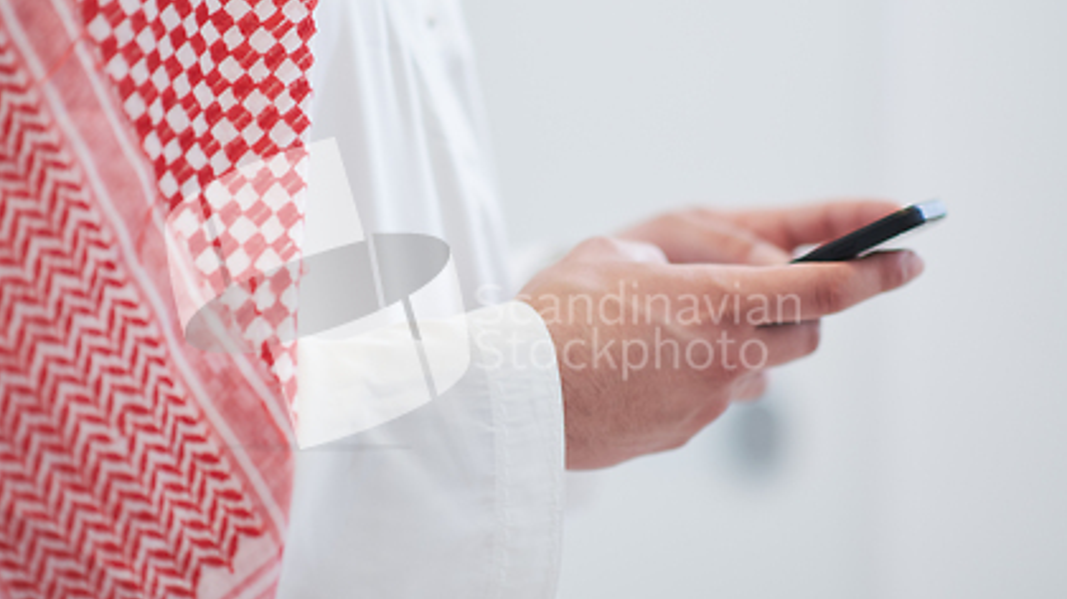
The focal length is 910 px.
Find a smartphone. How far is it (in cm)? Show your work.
Location: (875, 234)
Edge pixels: (793, 262), (946, 206)
Size in the image = sqrt((946 - 793)^2 + (262 - 206)^2) = 163 px
True size: about 6.3 cm
Distance from the camera = focal length * true size / size in the image = 910 * 6.3 / 163 = 35.2 cm
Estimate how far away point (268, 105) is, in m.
0.285
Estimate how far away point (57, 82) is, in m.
0.252
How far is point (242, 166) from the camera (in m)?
0.282
